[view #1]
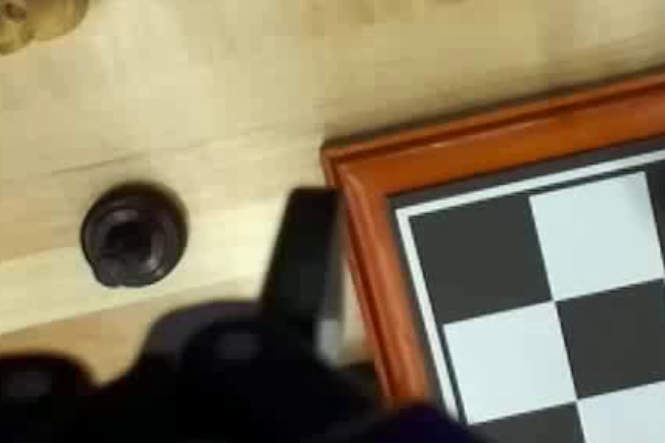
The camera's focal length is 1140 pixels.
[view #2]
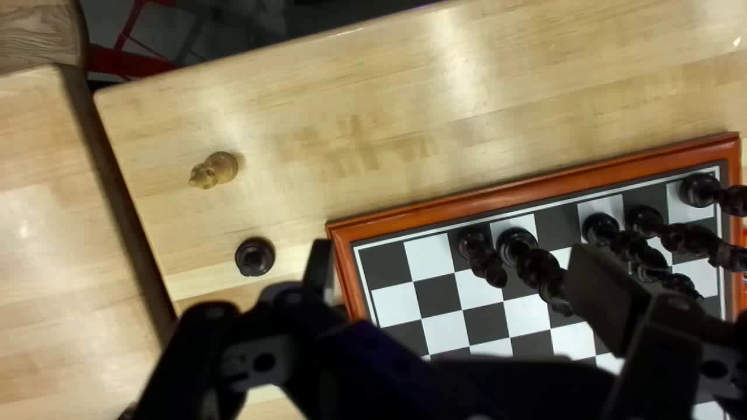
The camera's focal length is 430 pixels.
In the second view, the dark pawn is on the left.
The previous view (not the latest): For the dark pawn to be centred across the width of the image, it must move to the right.
